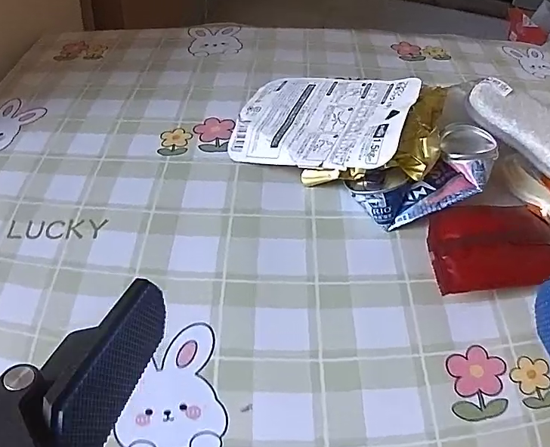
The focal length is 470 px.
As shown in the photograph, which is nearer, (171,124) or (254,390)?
(254,390)

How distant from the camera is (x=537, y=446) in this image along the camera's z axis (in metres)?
0.23

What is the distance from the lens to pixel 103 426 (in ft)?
0.28

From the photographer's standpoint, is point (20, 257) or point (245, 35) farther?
point (245, 35)

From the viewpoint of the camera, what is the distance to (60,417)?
7.2 cm

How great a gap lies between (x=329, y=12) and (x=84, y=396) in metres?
1.93

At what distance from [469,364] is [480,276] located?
2.42 inches

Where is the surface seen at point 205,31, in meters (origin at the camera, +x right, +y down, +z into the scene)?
(-0.101, -0.258, 0.595)

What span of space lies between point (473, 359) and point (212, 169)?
0.26 meters

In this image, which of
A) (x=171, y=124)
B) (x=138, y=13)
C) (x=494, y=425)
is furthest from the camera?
(x=138, y=13)

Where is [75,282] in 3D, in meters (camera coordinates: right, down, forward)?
(-0.148, 0.048, 0.323)

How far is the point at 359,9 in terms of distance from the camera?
1826 mm

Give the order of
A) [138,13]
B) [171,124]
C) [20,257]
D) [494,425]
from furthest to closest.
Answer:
[138,13] → [171,124] → [20,257] → [494,425]

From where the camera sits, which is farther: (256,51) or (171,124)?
(256,51)

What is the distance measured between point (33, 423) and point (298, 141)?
0.33 metres

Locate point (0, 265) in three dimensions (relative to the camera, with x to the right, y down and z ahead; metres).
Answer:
(-0.221, 0.042, 0.327)

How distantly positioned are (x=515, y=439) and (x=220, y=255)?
9.40 inches

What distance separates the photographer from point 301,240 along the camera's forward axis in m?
0.35

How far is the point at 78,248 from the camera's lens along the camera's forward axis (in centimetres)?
34.3

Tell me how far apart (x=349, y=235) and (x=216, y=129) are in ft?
0.57

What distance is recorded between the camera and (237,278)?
330mm

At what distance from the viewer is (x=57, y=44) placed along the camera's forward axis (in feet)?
1.89

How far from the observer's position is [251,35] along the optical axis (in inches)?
23.17
